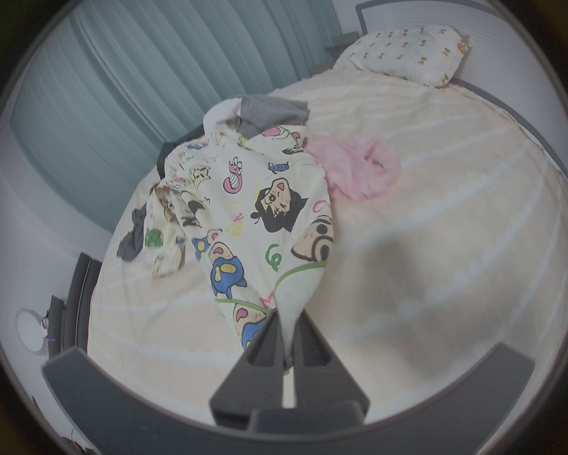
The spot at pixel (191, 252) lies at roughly 8.8 in from the camera.
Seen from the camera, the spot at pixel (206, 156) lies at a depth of 8.1 in.
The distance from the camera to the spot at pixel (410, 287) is 3.9 in.
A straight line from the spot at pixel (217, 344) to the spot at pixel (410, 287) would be 7.7 in long.
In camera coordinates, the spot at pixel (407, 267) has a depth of 4.3 in.
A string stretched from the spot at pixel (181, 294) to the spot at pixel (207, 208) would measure 5.2 in.
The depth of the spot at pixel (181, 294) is 7.2 in.
